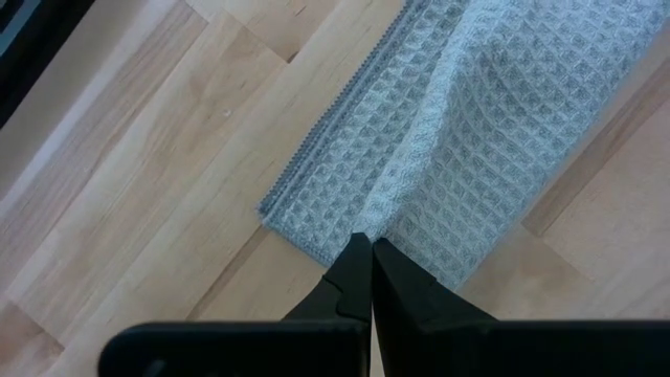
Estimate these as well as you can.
Can you tell how far pixel <610, 318> is from the camera?
Approximately 15.6 centimeters
Estimate the distance from the camera to pixel <266, 242>.
Approximately 16.7 centimeters
What is the Euclidean distance between pixel <633, 246> and pixel <610, 318>?
Approximately 3.5 centimeters
Determine whether pixel <38, 185> is located at a distance greater than 10 centimeters from the camera. Yes or no?
Yes
